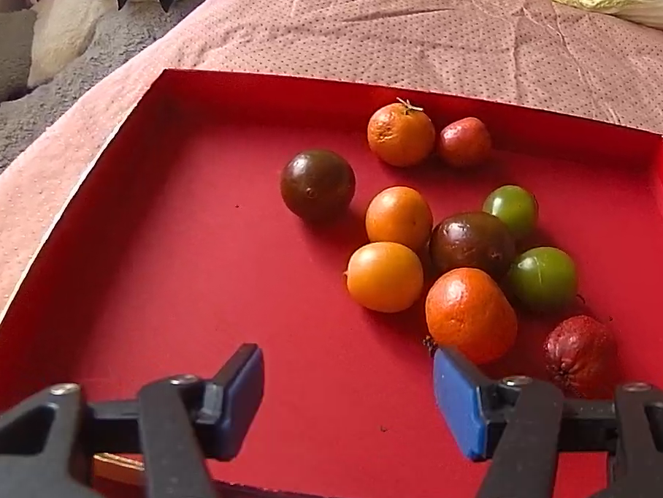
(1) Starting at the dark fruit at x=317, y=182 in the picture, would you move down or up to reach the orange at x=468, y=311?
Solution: down
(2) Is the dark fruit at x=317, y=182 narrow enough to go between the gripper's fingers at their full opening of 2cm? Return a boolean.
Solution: false
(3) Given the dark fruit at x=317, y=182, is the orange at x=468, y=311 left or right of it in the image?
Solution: right
